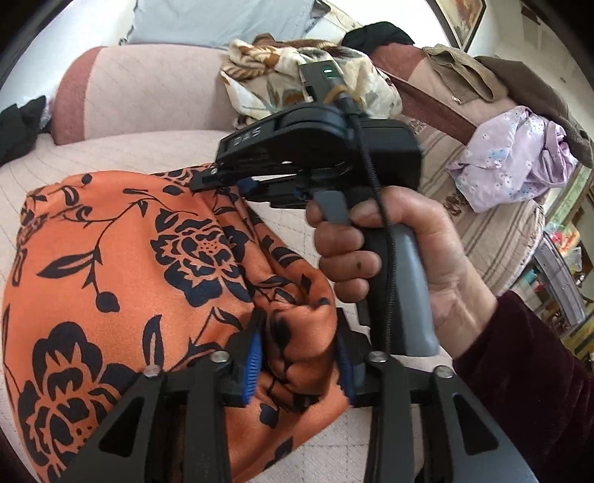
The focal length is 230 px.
Q: How far off is the orange cloth located at (156, 268) from whoever took this picture? Report lengths in centimetres.
A: 11 cm
Q: depth from camera for the spot at (310, 335)
Report lengths in centimetres.
A: 9 cm
Q: distance camera the spot at (306, 383)
Report lengths in centimetres.
A: 9 cm
Q: How far away from the viewer does the spot at (234, 339) sit? Report lengths in centimetres.
A: 9 cm
Q: Range to the spot at (175, 121)? Report lengths in centimetres.
A: 39 cm
